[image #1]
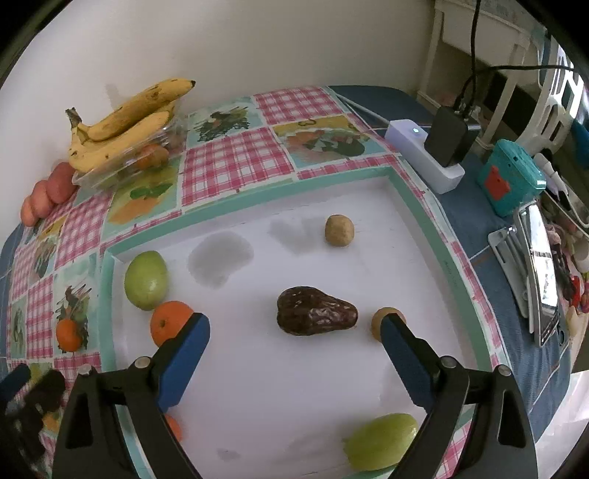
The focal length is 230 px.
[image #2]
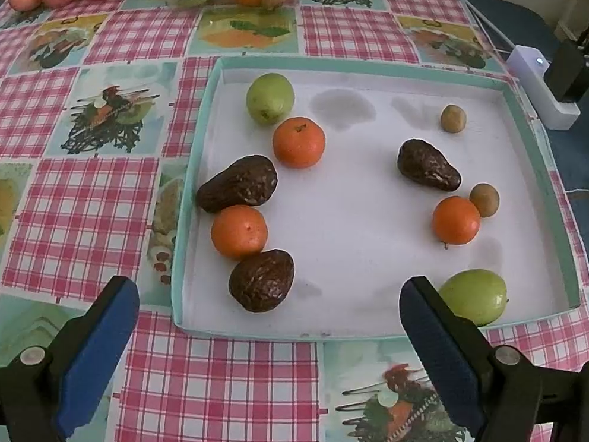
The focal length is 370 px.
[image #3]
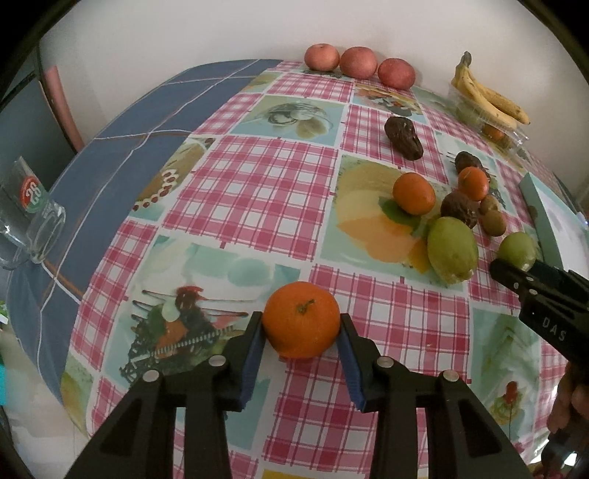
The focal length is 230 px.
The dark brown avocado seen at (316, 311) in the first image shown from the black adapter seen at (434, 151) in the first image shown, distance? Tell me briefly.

I'd say 220 millimeters.

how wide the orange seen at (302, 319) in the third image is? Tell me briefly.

Close to 36 millimeters.

